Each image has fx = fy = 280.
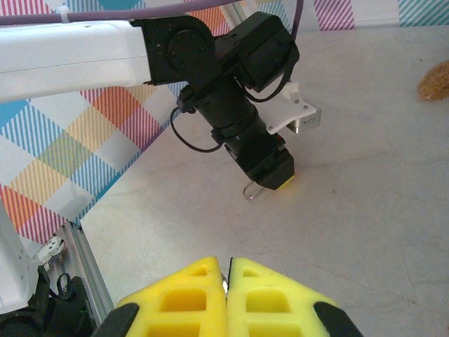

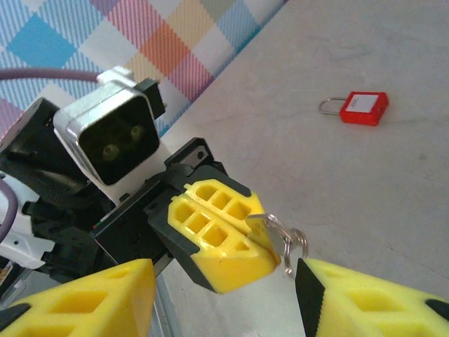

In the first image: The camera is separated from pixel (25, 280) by 35 centimetres.
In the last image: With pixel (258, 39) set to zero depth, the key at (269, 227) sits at -52 centimetres.
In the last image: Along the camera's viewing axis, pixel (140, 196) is 16 centimetres out.
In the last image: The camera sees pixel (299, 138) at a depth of 40 centimetres.
